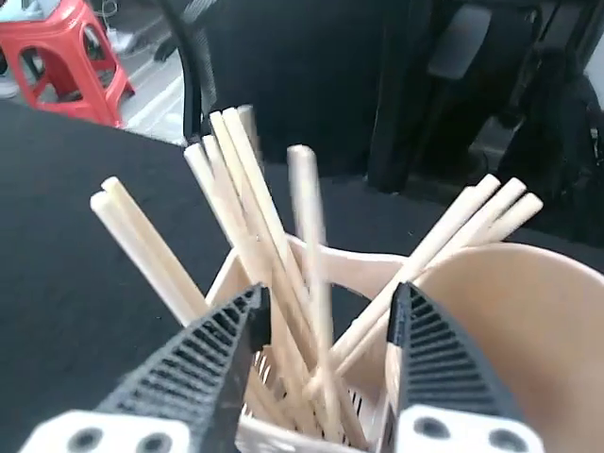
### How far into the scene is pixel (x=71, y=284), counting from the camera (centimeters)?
34.8 centimeters

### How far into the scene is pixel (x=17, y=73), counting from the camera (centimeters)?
137.0 centimeters

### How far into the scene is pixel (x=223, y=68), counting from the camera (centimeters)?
65.5 centimeters

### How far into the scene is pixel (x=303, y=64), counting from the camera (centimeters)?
58.7 centimeters

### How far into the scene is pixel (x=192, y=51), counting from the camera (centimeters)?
66.0 centimeters

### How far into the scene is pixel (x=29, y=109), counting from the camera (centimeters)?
48.9 centimeters

